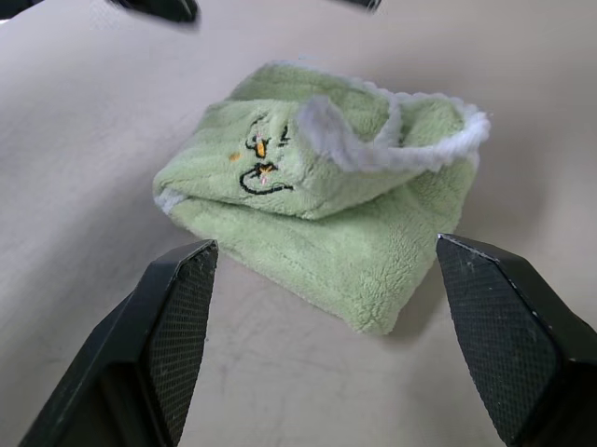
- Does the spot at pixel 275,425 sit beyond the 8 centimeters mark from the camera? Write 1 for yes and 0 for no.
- 1
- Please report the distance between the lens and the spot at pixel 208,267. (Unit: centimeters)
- 9.5 centimeters
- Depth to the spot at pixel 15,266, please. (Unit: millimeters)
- 226 millimeters
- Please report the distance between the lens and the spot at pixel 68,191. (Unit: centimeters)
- 26.3 centimeters
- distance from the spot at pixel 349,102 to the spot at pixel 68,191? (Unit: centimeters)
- 20.8 centimeters
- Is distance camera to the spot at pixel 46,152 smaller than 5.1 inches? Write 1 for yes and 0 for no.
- 0
